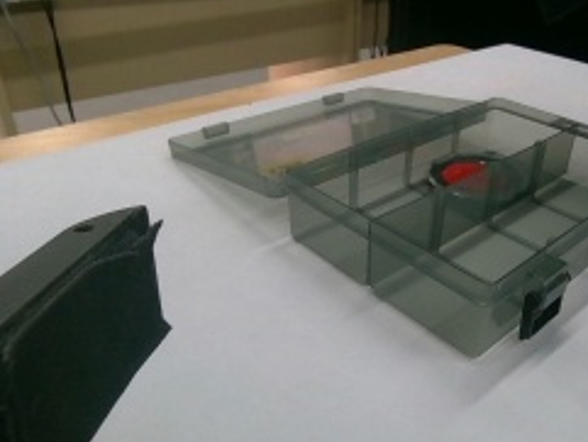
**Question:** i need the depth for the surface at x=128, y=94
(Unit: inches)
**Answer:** Close to 64.3in.

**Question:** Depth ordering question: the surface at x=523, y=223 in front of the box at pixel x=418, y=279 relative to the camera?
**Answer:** nope

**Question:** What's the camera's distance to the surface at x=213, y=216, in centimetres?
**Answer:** 32.4cm from the camera.

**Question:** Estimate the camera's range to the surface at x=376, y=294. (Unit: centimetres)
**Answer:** Somewhere near 25.5cm.

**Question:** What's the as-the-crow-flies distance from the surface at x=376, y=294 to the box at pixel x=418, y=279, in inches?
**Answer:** Just about 1.3in.

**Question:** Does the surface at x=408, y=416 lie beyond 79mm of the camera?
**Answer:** yep

